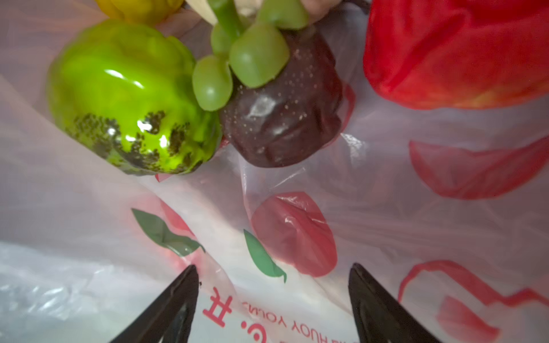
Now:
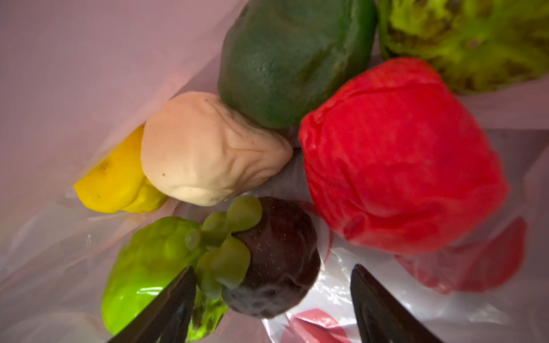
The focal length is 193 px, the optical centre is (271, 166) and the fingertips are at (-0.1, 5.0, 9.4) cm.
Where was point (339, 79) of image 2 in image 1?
out of view
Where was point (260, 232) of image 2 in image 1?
[300, 41]
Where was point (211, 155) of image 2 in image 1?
out of view
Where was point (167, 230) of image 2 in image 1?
[153, 31]
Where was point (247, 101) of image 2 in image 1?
out of view
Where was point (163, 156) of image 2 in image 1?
out of view
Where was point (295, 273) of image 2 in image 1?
[330, 104]
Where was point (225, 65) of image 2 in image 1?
out of view
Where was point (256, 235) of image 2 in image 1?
[295, 41]
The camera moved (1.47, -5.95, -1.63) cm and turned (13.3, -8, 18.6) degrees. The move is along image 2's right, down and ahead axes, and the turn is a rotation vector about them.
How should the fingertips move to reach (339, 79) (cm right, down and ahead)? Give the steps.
In image 1: out of view, so can't triangulate
Depth ~ 8.1 cm
Right of the camera ~ 2.9 cm
Down from the camera ~ -3.4 cm
Offset = (right, down, depth) - fingertips = (2.9, -3.4, 8.1) - (-0.1, 5.0, 9.4) = (3.0, -8.4, -1.3) cm
Is that point where the fingertips would close? no
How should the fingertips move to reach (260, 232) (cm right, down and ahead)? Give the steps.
In image 1: (300, 41)
Lens distortion: small
Corrected for the turn = (300, 41) rotated by (-13.3, 8, -18.6) degrees = (292, 89)
Shift in y = 89 - 232 = -143 px
Pixels from centre = 89 - 166 = -77 px
Depth = (focal length * move down - pixels from centre * move ahead) / shift = (193 * (-5.95) - (-77) * (-1.63)) / (-143) = (-1148.35 - 125.51) / (-143) = -1273.86 / (-143) = 8.9 cm
Right of the camera ~ -0.5 cm
Down from the camera ~ 2.9 cm
Offset = (right, down, depth) - fingertips = (-0.5, 2.9, 8.9) - (-0.1, 5.0, 9.4) = (-0.4, -2.1, -0.5) cm
Is that point where the fingertips would close? no
